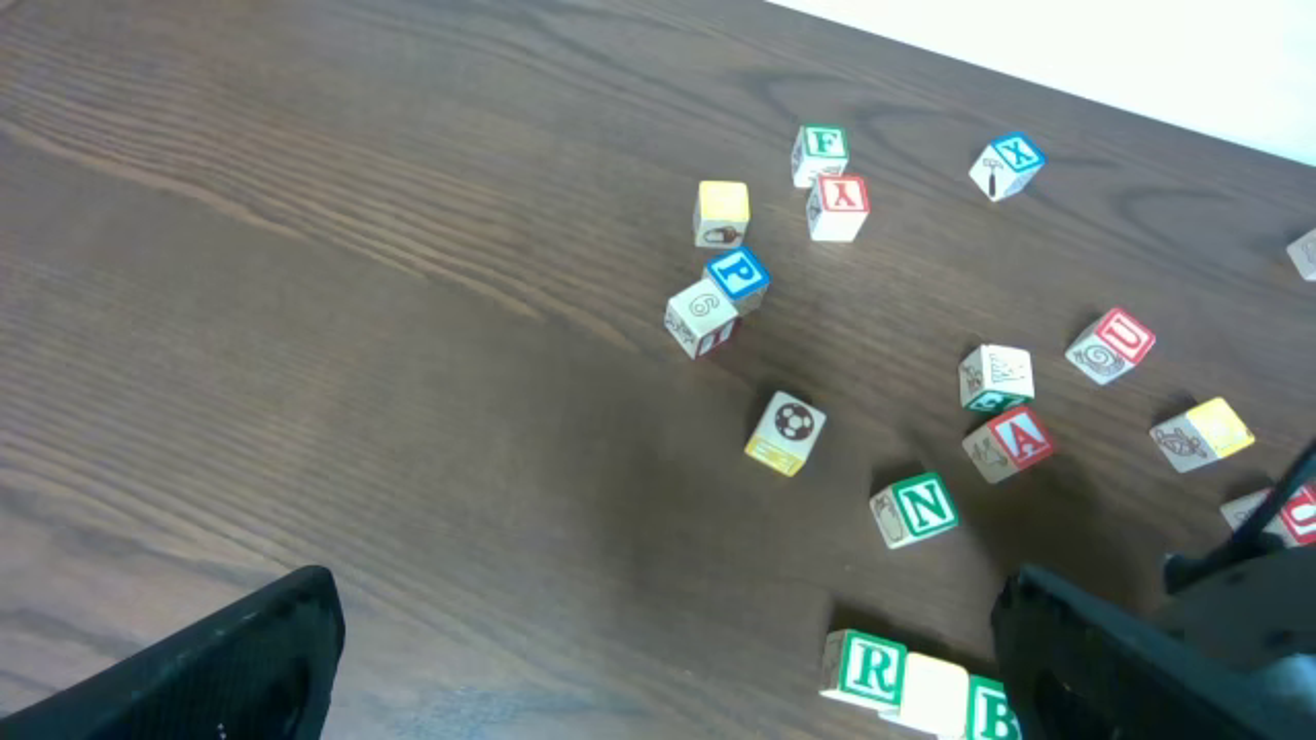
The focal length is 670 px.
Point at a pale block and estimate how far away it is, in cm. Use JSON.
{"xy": [702, 315], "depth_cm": 38.1}
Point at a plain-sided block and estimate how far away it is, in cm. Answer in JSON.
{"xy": [788, 430], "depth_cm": 35.4}
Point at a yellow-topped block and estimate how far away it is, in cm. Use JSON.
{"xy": [1226, 434], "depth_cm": 37.6}
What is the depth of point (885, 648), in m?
0.311
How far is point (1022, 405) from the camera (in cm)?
38.9
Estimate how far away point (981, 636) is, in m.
0.347
